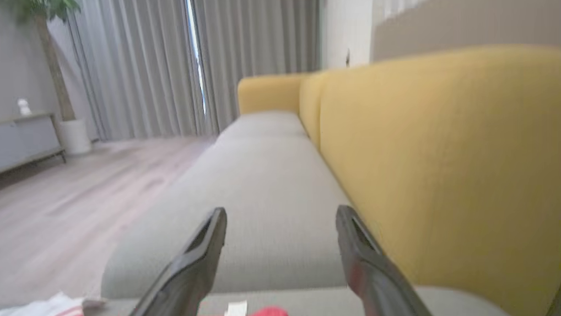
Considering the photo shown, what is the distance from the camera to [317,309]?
12.90 inches

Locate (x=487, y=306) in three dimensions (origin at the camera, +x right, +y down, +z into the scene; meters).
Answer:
(0.282, 0.200, 0.342)

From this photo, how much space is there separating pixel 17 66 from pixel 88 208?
6.575 ft

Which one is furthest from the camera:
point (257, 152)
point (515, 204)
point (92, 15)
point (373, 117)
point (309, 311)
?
point (92, 15)

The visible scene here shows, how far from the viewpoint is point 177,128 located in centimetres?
356.9

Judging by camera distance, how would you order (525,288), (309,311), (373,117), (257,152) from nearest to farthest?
(309,311), (525,288), (373,117), (257,152)

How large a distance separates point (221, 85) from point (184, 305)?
357.1 centimetres

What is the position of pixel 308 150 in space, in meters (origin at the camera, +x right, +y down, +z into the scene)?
(0.118, -0.030, 1.172)

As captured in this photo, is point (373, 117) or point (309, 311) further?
point (373, 117)

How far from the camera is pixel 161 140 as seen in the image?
10.940ft

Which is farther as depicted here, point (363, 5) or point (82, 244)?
point (363, 5)

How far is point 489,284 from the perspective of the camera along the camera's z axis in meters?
0.439

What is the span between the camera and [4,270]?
3.267 feet

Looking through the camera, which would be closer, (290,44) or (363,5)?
(363,5)

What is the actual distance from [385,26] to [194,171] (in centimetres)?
115.0

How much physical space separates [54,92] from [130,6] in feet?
4.188

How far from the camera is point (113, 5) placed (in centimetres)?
322.9

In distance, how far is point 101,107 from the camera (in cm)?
347.9

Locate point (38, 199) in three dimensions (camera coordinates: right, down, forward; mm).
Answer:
(-1594, 269, 1707)

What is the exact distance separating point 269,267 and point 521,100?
1.489ft

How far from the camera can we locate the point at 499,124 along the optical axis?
37.7 centimetres

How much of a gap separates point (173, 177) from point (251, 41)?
203.8cm

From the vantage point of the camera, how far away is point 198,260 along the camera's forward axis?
3.08 inches
